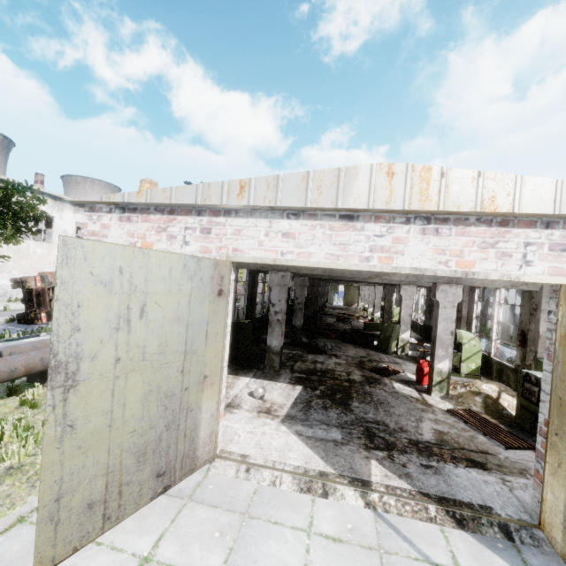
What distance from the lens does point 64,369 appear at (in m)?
3.24

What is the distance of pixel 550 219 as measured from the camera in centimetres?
448

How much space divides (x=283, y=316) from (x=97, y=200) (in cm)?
707

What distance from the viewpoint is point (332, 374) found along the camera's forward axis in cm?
1135

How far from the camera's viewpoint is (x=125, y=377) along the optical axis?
12.6 ft

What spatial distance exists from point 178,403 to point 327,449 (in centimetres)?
348

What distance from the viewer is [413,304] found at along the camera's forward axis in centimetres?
2605

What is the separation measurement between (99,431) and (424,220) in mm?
5752

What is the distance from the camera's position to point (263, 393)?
8375mm

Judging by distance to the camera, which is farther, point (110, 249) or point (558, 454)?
point (558, 454)

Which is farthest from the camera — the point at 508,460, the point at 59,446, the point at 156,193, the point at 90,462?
the point at 508,460

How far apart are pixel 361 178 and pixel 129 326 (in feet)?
14.0

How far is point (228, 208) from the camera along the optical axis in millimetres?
5559

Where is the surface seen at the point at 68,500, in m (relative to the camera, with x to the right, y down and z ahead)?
(-2.56, 2.59, 3.38)

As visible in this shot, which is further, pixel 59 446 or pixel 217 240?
pixel 217 240

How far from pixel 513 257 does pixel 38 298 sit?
21.3m

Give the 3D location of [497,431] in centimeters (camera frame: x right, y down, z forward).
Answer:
(563, 389, 743)

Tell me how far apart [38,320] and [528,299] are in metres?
23.8

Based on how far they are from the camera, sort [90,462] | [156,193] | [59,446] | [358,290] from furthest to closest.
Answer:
[358,290]
[156,193]
[90,462]
[59,446]

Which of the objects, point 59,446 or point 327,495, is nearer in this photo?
point 59,446

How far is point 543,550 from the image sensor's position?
4195mm

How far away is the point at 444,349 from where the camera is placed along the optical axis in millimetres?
9742

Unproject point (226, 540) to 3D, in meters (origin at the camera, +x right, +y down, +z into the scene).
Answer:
(-0.78, 3.59, 3.94)
